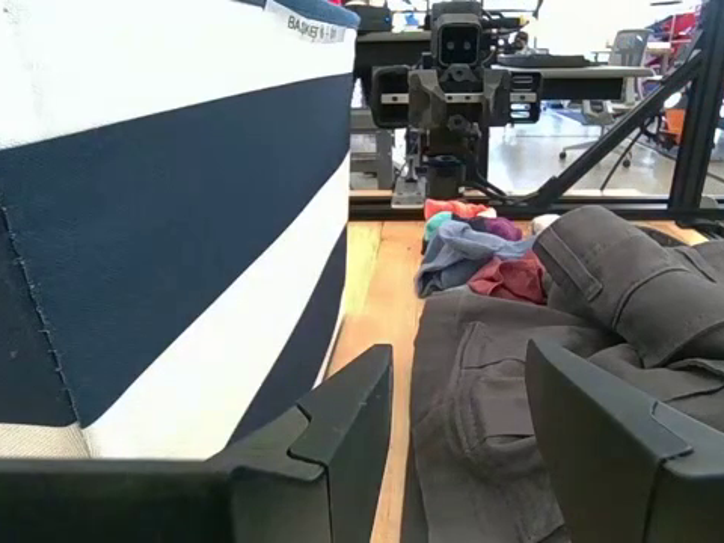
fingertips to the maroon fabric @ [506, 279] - 29.8 centimetres.
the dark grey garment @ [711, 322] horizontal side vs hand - Right.
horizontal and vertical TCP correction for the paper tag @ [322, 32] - Left by 6.5 centimetres and up by 9.0 centimetres.
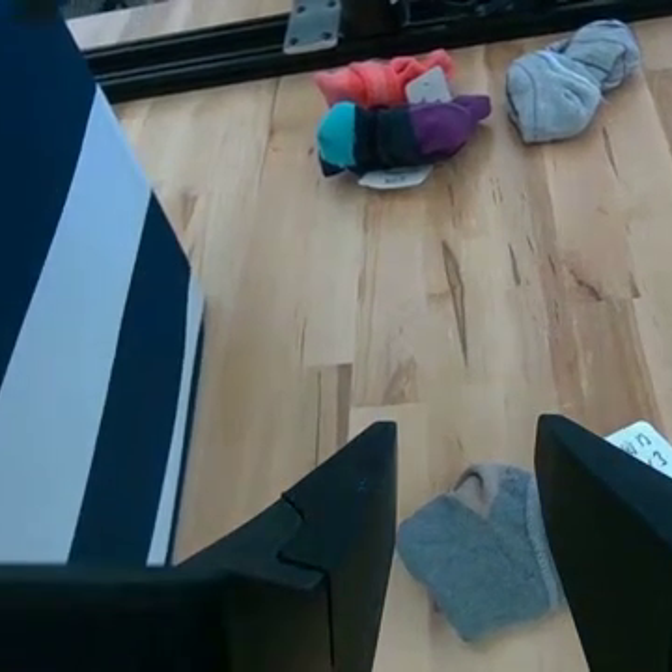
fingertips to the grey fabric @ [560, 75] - 43.6 centimetres.
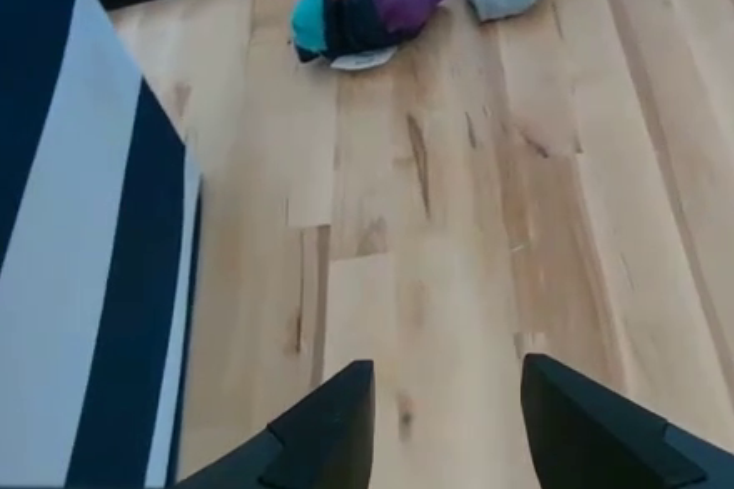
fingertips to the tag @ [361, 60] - 41.5 centimetres.
